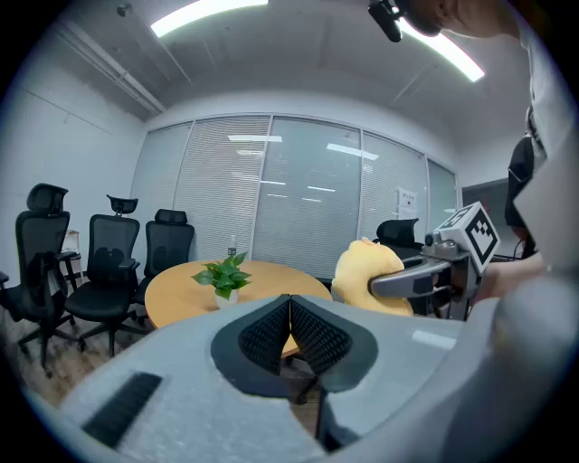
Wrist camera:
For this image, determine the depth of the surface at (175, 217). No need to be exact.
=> ~130 centimetres
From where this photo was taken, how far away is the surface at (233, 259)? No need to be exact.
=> ~53 centimetres
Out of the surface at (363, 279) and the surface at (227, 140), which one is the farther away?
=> the surface at (227, 140)
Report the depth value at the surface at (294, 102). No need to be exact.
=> ~143 centimetres
